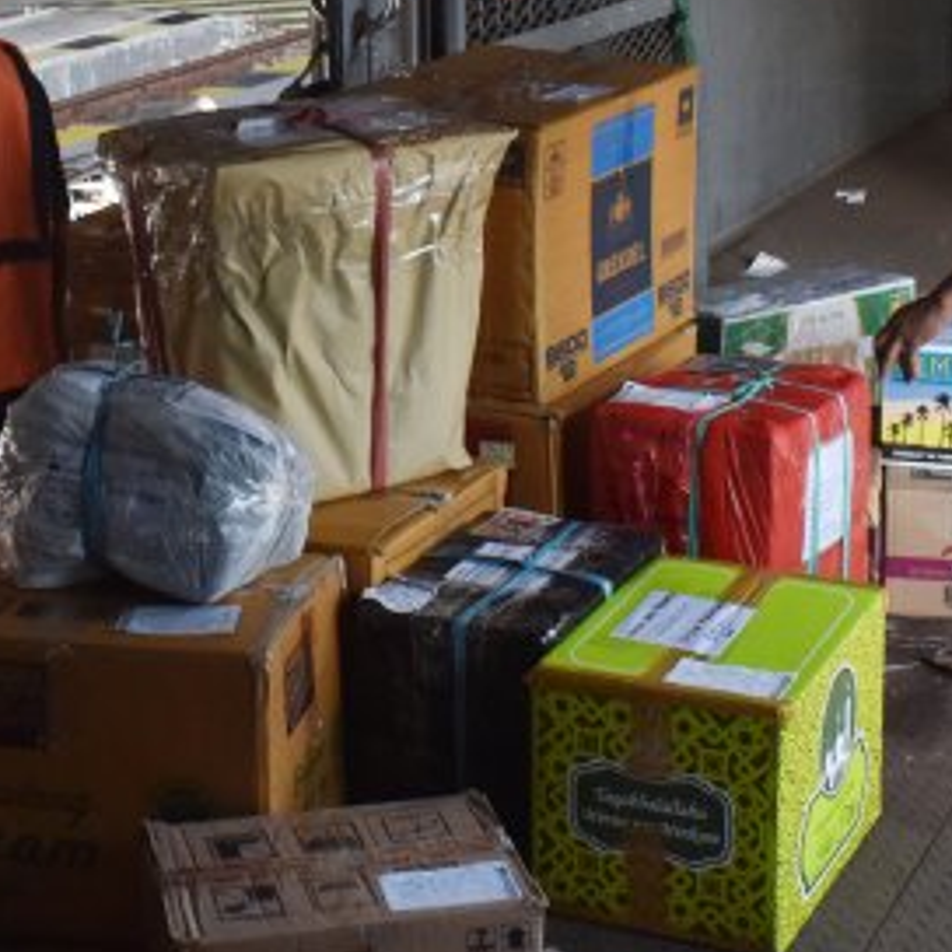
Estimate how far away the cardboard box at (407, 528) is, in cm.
408.2
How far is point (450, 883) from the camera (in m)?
3.355
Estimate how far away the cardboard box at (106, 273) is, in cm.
439.5
